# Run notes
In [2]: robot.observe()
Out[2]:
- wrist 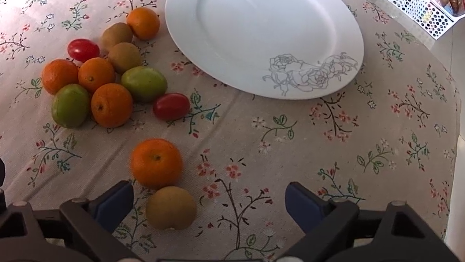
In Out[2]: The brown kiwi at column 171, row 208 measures 1 inch across.
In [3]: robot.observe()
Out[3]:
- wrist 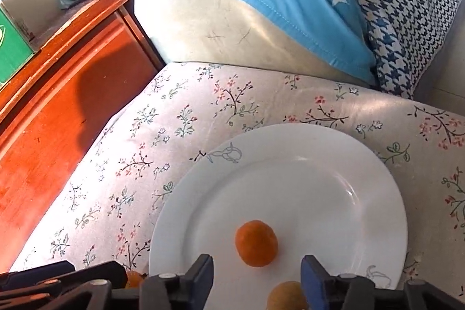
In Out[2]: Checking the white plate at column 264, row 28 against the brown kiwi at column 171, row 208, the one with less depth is the brown kiwi.
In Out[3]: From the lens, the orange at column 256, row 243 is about 8 inches away.
